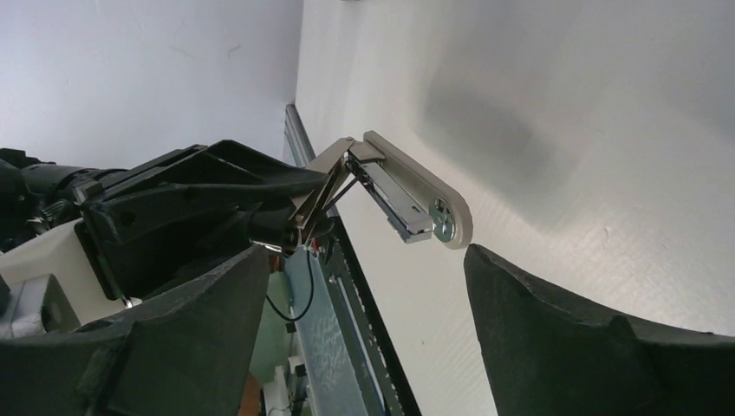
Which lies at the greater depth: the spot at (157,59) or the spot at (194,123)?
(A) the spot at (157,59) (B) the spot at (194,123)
(B)

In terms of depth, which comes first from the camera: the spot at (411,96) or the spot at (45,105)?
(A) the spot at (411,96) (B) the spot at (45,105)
(A)

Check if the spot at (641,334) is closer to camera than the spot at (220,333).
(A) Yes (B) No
(A)

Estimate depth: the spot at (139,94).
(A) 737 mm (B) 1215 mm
(A)

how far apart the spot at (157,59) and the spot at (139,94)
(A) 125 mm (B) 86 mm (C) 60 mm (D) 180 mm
(B)

